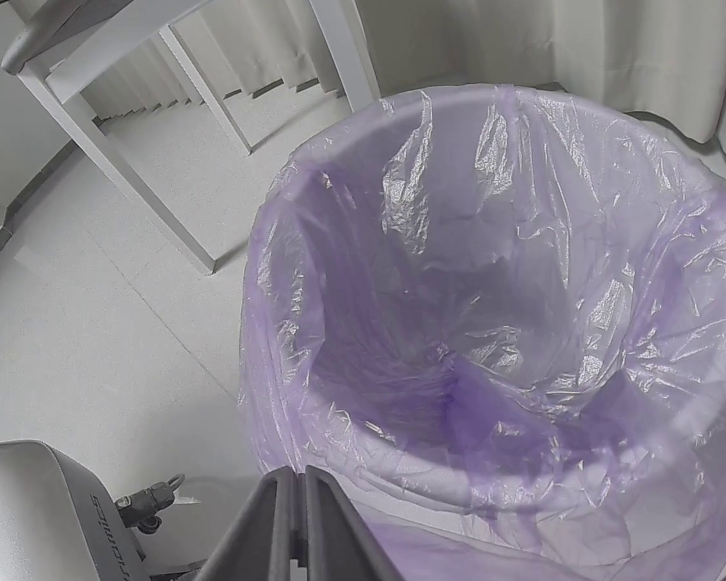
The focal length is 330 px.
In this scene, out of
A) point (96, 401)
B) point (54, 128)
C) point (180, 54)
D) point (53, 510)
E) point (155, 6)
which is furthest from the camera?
point (54, 128)

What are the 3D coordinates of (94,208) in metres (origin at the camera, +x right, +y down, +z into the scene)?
(-0.970, -0.315, 0.959)

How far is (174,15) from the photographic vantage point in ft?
0.737

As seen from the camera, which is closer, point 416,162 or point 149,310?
point 416,162

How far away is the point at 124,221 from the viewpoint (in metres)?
0.787

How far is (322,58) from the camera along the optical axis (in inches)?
27.30

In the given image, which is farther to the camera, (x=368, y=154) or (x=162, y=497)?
(x=162, y=497)

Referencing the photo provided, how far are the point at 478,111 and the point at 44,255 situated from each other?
146.7cm

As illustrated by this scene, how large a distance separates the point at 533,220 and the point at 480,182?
4.4 cm

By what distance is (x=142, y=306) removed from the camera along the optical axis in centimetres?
54.1

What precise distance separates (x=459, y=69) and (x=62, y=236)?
54.86 inches

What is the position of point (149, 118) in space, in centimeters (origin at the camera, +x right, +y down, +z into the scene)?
(-108.9, -93.5, 141.7)

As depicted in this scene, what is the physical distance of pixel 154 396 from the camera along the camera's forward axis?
1.357ft

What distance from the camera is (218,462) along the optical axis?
333 millimetres

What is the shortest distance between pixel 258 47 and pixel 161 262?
0.738 meters

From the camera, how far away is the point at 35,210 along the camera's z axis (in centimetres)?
136.9

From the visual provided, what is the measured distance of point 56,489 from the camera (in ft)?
0.438

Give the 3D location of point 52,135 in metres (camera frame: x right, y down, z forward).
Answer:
(-2.218, -1.193, 1.657)

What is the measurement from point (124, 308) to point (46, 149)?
239.0 cm

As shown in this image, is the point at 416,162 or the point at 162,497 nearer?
the point at 416,162

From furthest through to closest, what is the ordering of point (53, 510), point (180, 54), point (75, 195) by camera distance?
point (75, 195), point (180, 54), point (53, 510)

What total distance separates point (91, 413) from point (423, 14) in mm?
975

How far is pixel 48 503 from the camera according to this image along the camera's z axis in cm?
12.0
